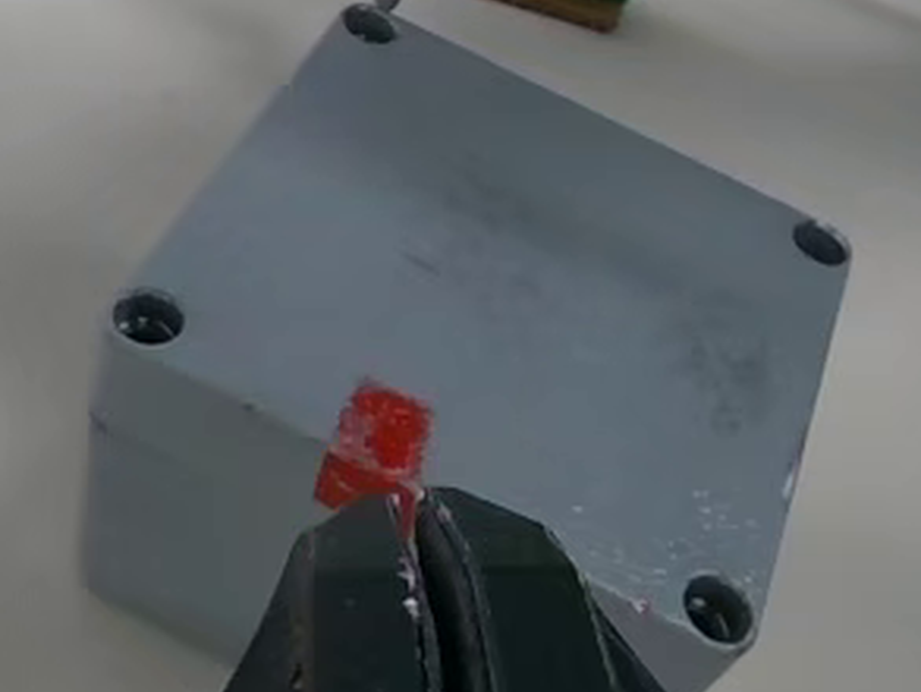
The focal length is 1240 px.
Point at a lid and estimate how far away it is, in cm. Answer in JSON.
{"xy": [523, 325], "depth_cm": 14.3}
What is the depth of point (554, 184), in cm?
15.7
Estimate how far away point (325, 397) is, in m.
0.13
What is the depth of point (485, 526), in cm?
8.2
